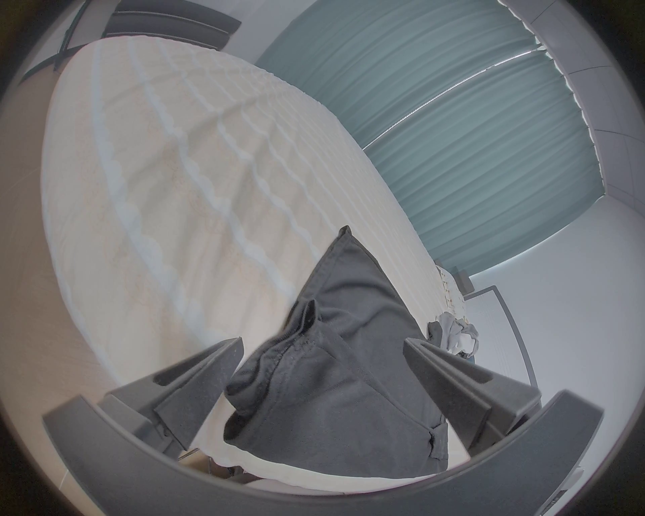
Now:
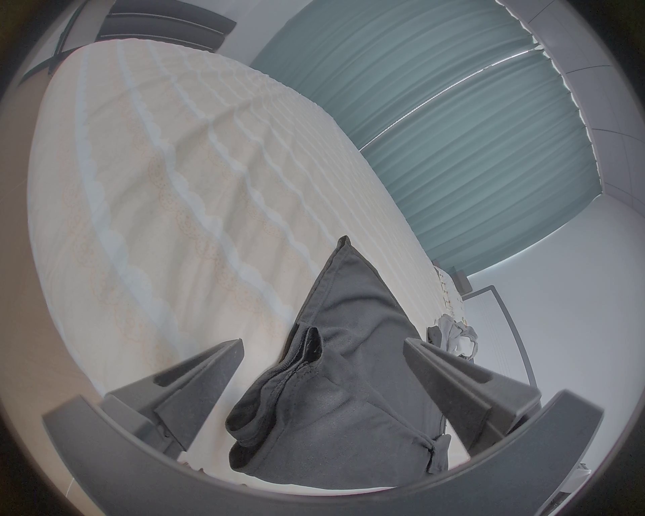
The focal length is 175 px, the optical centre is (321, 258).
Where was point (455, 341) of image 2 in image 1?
[456, 337]
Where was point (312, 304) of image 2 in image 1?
[313, 284]
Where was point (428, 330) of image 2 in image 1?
[429, 325]
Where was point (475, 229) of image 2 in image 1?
[477, 229]
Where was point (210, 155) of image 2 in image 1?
[219, 144]
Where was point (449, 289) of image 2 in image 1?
[451, 288]
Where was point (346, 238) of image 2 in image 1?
[347, 228]
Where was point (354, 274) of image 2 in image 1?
[355, 262]
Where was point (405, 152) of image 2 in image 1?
[408, 151]
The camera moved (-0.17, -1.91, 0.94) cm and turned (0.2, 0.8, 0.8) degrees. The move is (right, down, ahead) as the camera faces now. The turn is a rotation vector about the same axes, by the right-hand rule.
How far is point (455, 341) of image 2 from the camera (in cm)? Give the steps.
Match in image 1: (456, 337)
Lens distortion: too large to triangulate
Estimated depth ≈ 50.9 cm
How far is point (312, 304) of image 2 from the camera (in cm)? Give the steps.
Match in image 1: (313, 284)
Lens distortion: small
Without the rotation = (313, 284) rotated by (-0.2, -0.8, -0.8) degrees = (311, 285)
Shift in y = 285 - 304 = -19 px
Pixels from centre = 285 - 258 = 27 px
Depth = (focal length * move down - pixels from centre * move ahead) / shift = (175 * (-1.91) - 27 * 0.94) / (-19) = (-334.25 - 25.38) / (-19) = -359.63 / (-19) = 18.9 cm
